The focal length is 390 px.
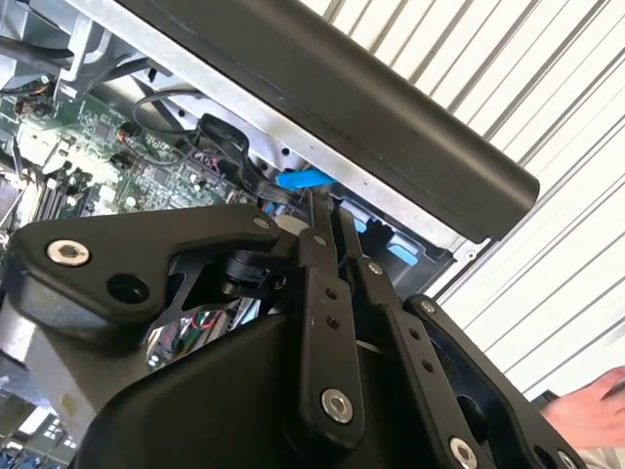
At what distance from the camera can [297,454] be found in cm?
6.3

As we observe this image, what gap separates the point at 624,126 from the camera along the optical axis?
0.987 ft

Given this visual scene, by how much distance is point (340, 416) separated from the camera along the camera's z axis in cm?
6.4

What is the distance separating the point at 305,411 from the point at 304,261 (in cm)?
4.9

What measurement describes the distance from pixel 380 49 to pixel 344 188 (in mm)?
164

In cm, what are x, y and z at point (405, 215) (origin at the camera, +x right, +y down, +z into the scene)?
(4.3, -0.8, 17.6)

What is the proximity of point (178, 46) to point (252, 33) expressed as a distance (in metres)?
0.031

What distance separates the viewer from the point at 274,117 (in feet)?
0.532

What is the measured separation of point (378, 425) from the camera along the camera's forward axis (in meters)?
0.074

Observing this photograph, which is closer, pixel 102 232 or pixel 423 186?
pixel 102 232

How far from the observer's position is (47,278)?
0.209 ft

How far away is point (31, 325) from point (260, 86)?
0.122 meters

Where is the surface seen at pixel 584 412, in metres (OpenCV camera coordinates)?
(0.371, 0.244, 0.519)

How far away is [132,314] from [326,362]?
0.036 metres

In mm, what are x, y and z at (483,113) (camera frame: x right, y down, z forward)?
(138, -95, 308)

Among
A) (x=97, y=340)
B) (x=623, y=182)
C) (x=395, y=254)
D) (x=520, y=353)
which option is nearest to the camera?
(x=97, y=340)

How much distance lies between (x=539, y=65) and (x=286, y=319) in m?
0.305

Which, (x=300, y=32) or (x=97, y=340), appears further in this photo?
(x=300, y=32)

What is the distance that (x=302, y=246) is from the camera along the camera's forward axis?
0.372ft

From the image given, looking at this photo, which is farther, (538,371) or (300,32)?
(538,371)

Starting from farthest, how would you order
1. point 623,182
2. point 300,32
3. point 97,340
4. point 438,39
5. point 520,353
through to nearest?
point 520,353
point 623,182
point 438,39
point 300,32
point 97,340

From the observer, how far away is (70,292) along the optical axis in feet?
0.209

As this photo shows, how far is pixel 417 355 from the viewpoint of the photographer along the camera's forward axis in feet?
0.287
